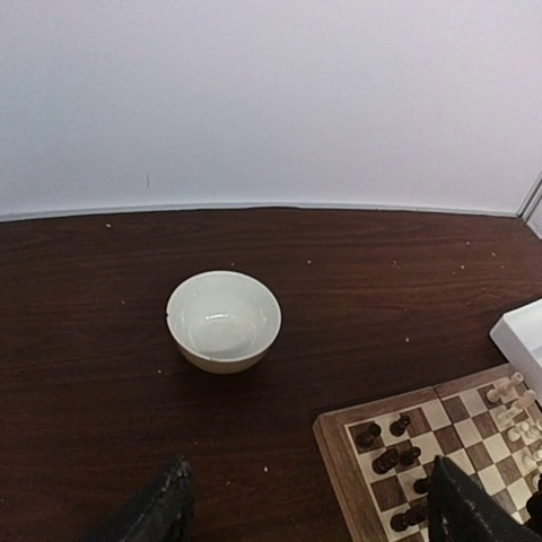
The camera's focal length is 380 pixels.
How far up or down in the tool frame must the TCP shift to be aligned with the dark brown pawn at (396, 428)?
Down 19.2cm

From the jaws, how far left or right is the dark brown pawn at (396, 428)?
Right 8.5cm

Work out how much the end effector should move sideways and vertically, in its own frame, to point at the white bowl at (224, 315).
Left 9.9cm; down 12.1cm

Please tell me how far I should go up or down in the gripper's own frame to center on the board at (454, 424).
Down 21.1cm

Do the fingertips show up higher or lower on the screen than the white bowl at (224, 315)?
Lower

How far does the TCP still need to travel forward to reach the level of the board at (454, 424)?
21.8cm

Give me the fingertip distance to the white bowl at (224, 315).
34.2cm

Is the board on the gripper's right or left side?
Right

